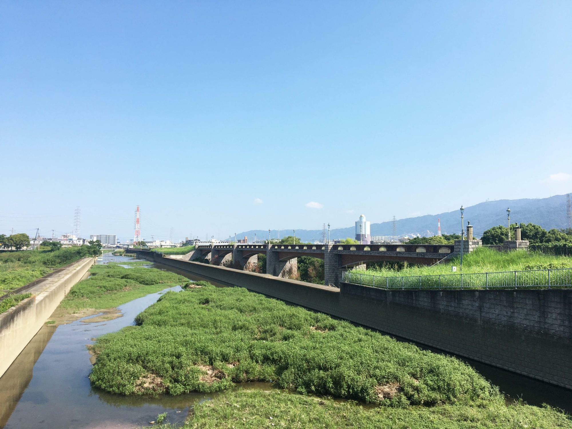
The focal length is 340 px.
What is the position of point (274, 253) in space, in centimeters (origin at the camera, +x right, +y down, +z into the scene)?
(-190, 657, 5669)

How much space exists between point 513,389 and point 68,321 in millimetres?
33581

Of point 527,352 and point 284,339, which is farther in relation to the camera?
point 284,339

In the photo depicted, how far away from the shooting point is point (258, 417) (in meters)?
12.5

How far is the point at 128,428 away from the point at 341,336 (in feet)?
43.2

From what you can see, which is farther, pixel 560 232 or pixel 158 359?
pixel 560 232

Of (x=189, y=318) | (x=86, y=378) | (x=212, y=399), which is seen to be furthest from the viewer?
(x=189, y=318)

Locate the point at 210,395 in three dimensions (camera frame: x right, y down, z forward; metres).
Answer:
(-3.50, 8.36, 15.57)

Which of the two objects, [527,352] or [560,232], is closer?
[527,352]

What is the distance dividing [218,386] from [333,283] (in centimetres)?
2706

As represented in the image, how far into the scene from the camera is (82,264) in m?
75.9

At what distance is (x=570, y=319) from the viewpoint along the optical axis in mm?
15492

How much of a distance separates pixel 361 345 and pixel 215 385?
8374 mm

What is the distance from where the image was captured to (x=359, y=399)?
14664 mm

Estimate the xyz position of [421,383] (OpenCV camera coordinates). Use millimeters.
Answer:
(5977, 7426, 14844)

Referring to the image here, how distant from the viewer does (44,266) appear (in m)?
75.1

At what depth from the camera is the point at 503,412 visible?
1242 centimetres

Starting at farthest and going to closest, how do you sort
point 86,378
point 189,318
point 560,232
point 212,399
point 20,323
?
point 560,232
point 189,318
point 20,323
point 86,378
point 212,399

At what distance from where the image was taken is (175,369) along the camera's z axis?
16844mm

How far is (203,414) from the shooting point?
1299 cm

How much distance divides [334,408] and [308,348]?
5737mm

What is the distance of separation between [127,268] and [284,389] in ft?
238

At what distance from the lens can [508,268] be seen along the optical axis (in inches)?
864
